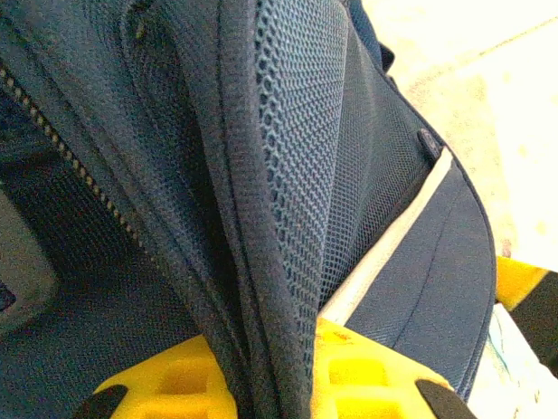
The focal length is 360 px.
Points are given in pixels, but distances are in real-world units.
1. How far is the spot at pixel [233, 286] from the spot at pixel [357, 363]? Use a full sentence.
The spot at pixel [233, 286] and the spot at pixel [357, 363] sit about 3.0 cm from each other.
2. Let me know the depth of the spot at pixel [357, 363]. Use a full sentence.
The spot at pixel [357, 363] sits 7.1 cm from the camera.
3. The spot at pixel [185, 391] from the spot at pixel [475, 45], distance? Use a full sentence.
Taking depth into account, the spot at pixel [185, 391] and the spot at pixel [475, 45] are 75.7 cm apart.
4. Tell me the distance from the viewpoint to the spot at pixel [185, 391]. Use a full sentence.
The spot at pixel [185, 391] appears at a camera distance of 6.8 cm.
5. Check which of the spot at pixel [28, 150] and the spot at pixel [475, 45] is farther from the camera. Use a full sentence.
Of the spot at pixel [28, 150] and the spot at pixel [475, 45], the more remote from the camera is the spot at pixel [475, 45].
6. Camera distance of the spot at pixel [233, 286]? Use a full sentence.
The spot at pixel [233, 286] has a depth from the camera of 6.5 cm.
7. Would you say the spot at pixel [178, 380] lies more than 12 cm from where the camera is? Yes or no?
no
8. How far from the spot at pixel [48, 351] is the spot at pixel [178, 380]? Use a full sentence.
A string stretched from the spot at pixel [178, 380] to the spot at pixel [48, 351] would measure 4.6 cm.
